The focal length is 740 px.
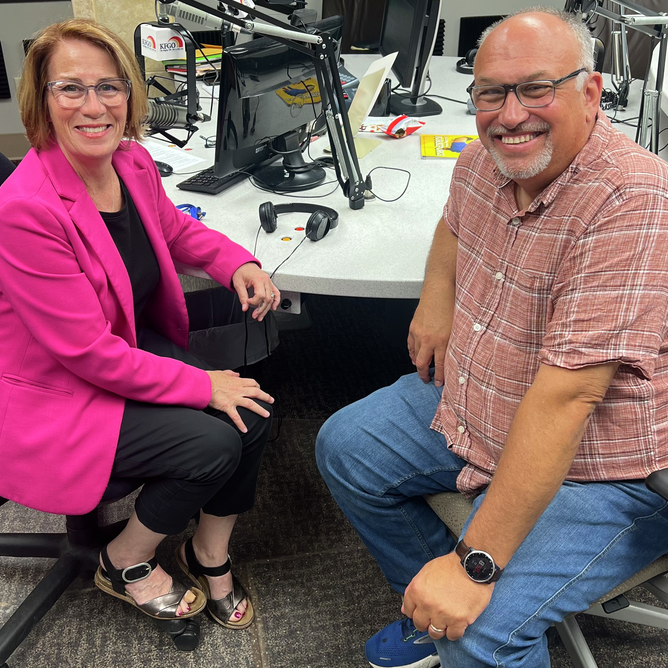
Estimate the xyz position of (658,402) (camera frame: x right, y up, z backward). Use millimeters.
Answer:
(511, -107, -1171)

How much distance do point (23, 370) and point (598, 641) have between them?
1.31m

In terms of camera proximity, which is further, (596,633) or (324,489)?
(324,489)

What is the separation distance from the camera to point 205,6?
63.6 inches

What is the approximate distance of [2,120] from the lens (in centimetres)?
421

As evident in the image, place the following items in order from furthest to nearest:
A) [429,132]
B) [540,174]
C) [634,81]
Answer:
[634,81]
[429,132]
[540,174]

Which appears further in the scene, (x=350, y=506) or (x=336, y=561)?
(x=336, y=561)

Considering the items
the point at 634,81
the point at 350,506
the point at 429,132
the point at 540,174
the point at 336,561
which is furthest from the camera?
the point at 634,81

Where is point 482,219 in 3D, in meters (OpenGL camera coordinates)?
(0.27, 0.21, -1.36)

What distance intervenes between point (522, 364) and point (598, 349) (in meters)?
0.19

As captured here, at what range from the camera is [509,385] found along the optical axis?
1254mm

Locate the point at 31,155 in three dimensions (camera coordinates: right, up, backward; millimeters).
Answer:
(-560, 330, -1347)

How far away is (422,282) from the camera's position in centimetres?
156

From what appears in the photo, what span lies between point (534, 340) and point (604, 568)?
0.37m

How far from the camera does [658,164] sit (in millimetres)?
1142

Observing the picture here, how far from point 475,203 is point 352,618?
3.13 ft

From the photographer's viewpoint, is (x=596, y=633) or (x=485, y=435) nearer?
(x=485, y=435)

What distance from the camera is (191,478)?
1.39 metres

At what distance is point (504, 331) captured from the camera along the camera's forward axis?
1.26m

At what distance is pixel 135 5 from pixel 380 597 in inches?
94.2

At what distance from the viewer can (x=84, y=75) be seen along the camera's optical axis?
1333 mm

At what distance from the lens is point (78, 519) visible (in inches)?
65.0

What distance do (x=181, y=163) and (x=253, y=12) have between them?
0.63 meters
